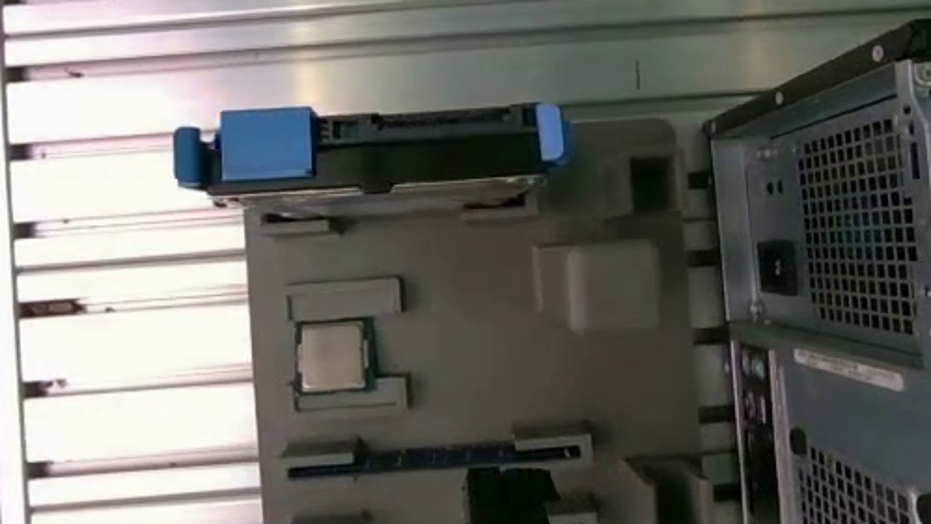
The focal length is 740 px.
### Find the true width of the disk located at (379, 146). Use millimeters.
23 mm

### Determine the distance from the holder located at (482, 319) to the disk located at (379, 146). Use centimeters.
16.5 cm

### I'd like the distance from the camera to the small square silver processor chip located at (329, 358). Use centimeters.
35.4 cm

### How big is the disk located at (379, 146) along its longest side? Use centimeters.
11.3 cm

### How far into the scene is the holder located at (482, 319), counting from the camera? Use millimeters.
365 mm

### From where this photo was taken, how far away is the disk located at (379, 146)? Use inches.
8.7 in

